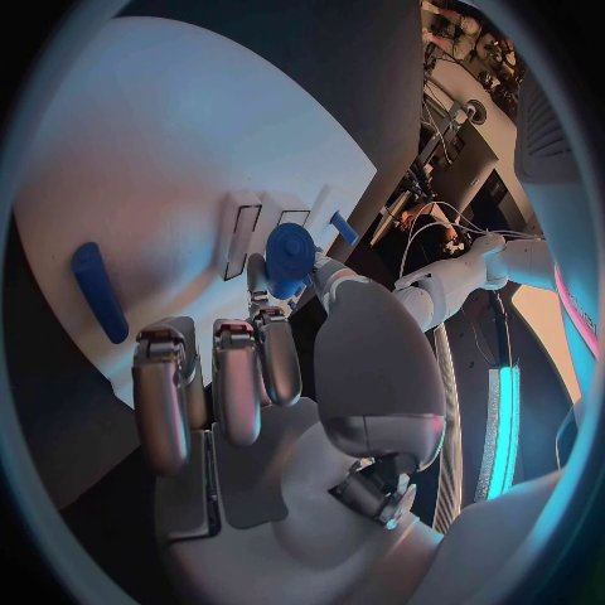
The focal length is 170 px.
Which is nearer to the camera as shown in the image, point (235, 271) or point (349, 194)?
point (235, 271)

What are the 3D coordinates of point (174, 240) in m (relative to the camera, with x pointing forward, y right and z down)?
(0.079, -0.069, -0.028)

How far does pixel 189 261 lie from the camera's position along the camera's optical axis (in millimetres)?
98

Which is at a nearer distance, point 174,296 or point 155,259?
point 155,259

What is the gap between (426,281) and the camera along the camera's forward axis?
0.296 m

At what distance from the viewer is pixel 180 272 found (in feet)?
0.319

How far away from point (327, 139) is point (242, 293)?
0.149m

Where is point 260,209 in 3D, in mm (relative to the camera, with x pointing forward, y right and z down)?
(103, -24, -47)

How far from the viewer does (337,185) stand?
0.595 ft

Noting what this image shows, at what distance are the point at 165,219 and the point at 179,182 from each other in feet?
0.057

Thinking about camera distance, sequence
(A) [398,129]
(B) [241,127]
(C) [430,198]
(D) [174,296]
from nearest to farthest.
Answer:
(B) [241,127], (D) [174,296], (A) [398,129], (C) [430,198]

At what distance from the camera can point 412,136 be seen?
10.89 inches

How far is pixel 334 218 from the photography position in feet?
0.718

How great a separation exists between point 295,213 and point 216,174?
0.064 m

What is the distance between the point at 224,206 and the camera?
93 millimetres

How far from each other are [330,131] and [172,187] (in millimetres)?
122

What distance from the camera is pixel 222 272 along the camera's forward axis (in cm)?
12.0

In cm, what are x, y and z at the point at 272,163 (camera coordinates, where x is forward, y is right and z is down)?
(9.8, -1.6, -7.3)

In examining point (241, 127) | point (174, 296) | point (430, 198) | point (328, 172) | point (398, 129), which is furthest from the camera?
point (430, 198)

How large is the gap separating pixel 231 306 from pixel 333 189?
160 mm

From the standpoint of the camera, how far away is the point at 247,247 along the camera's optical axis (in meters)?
0.120

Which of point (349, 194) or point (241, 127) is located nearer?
point (241, 127)

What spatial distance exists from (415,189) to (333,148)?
0.733m
